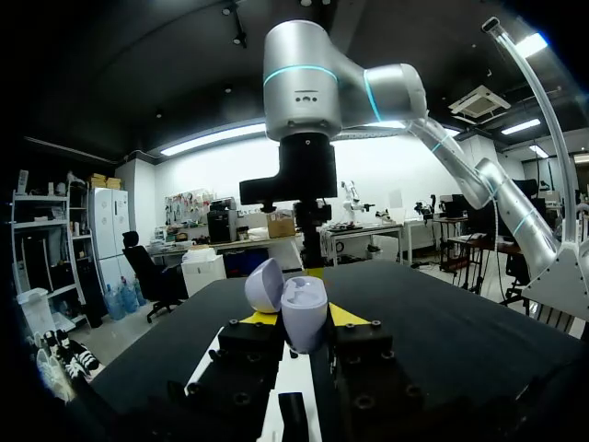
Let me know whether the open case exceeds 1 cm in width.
yes
